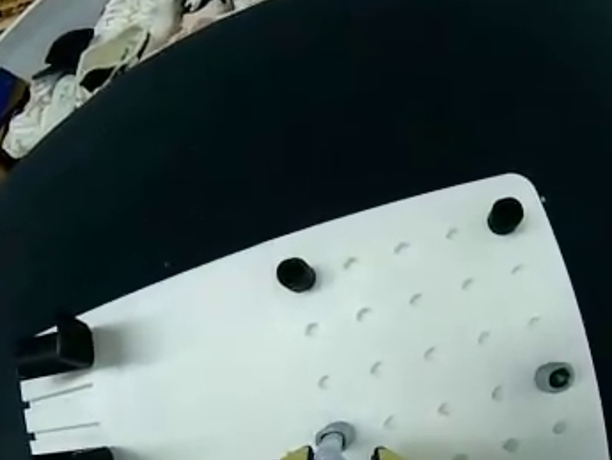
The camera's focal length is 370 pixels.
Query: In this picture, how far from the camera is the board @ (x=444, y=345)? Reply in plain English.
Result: 120 mm from the camera.
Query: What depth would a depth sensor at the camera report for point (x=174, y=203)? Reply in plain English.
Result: About 185 mm.
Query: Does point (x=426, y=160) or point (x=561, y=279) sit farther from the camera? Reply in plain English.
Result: Point (x=426, y=160) is further.
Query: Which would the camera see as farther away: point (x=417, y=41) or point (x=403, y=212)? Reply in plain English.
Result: Point (x=417, y=41), I'd say.
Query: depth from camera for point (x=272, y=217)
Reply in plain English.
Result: Its depth is about 164 mm.
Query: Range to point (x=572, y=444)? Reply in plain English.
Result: It's about 93 mm away.
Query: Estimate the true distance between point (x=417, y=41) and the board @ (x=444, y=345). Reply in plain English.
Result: approx 158 mm
